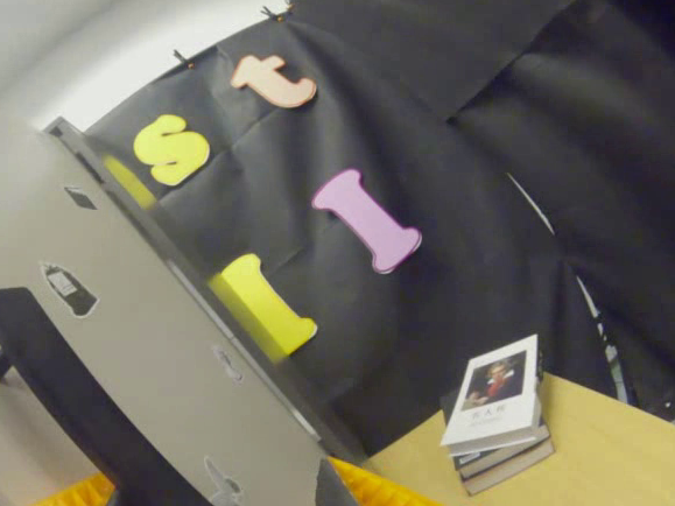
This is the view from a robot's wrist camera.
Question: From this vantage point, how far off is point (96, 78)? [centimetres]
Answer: 99.0 cm from the camera.

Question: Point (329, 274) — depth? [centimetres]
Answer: About 80.4 cm.

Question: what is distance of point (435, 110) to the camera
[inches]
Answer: Approximately 34.0 in.

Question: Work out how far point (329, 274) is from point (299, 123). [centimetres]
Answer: Somewhere around 42.2 cm.

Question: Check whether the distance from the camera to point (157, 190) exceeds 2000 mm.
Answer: No

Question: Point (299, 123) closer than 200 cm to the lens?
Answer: Yes

